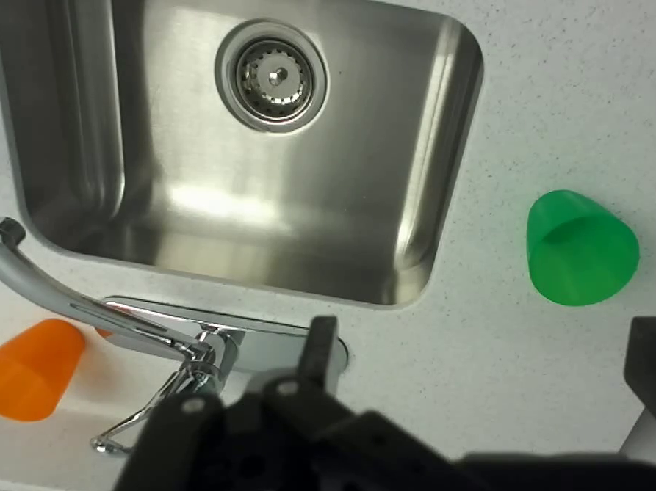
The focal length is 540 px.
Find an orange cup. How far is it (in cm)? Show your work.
Location: (38, 371)
Edges: (11, 339), (55, 406)
Size in the image = √((55 − 11)² + (406 − 339)²) = 80 px
Physical size ≈ 7.3 cm
Distance = focal length × physical size / size in the image = 540 × 7.3 / 80 = 49.3 cm
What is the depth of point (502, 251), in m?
0.482
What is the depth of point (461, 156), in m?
0.447
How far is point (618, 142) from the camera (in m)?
0.428
